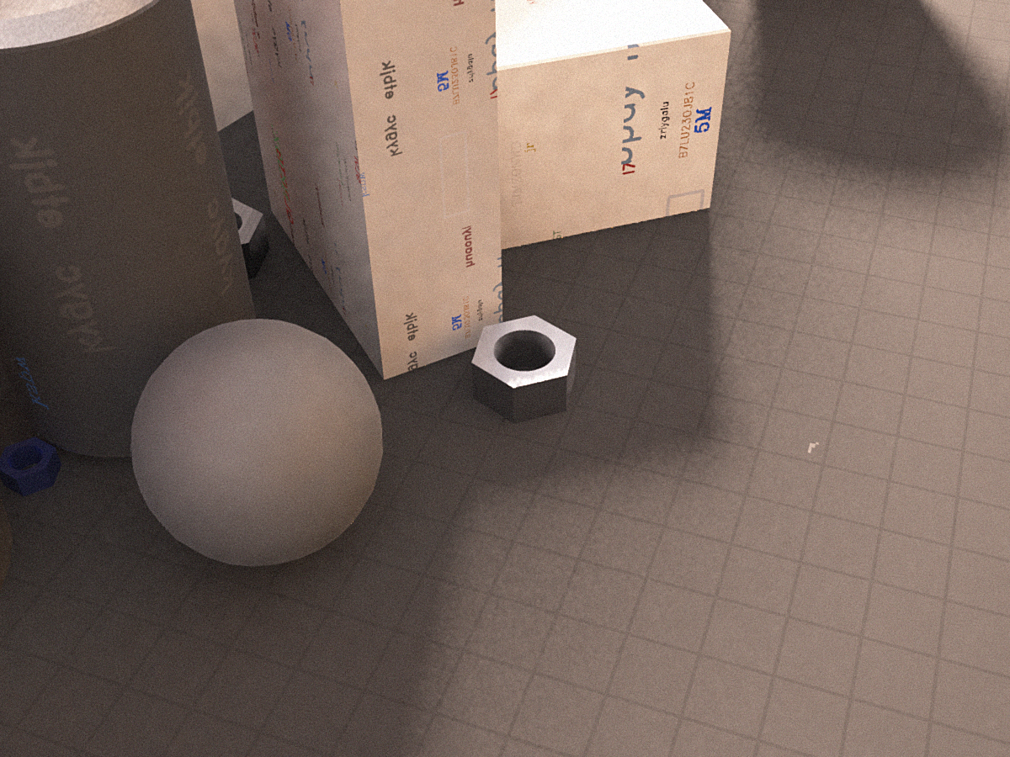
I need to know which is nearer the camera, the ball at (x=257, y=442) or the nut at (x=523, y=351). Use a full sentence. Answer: Looking at the ball at (x=257, y=442) and the nut at (x=523, y=351), the camera sits closer to the ball.
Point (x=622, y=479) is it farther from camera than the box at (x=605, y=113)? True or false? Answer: False.
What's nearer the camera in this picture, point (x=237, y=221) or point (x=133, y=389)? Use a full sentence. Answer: Of point (x=237, y=221) and point (x=133, y=389), the camera is closer to point (x=133, y=389).
